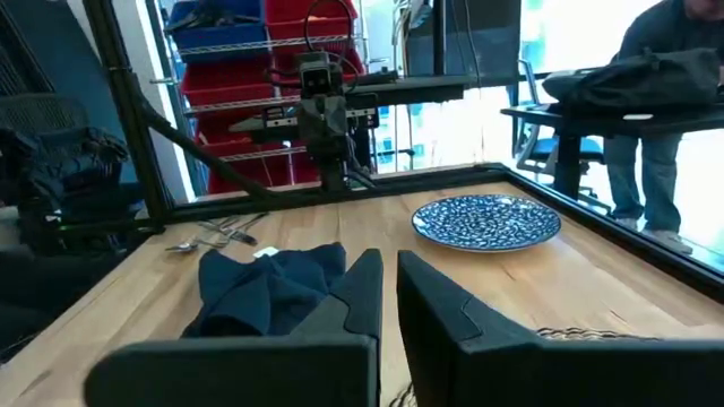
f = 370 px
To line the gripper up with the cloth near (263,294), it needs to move 100mm to the left.
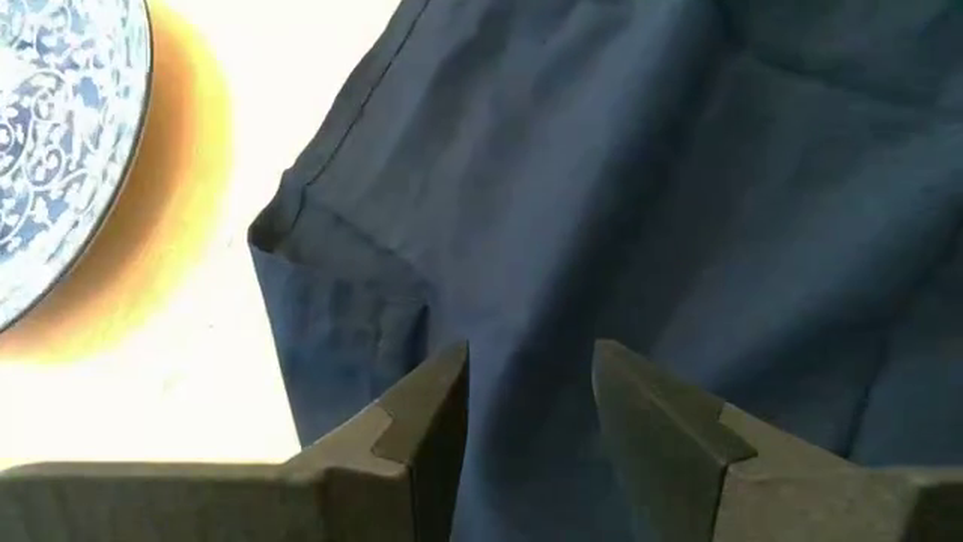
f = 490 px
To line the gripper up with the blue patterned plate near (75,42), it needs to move 211mm to the left.
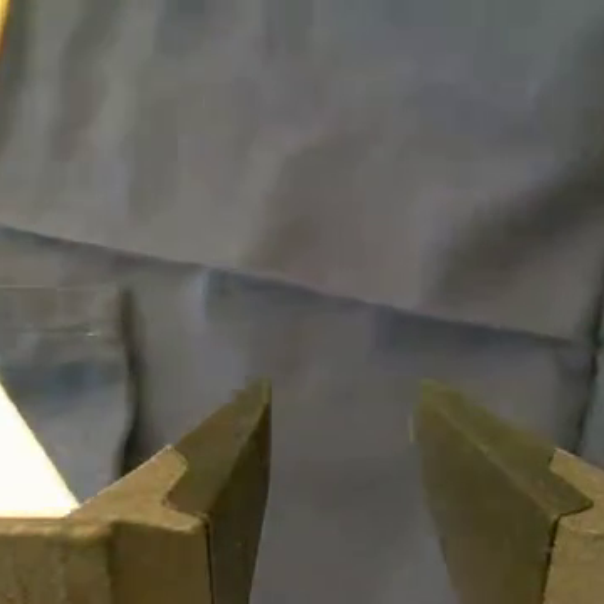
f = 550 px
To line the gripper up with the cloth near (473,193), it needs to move 48mm to the right.
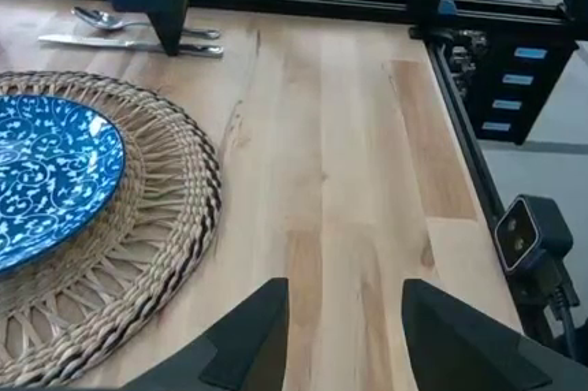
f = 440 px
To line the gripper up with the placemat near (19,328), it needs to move 193mm to the left.
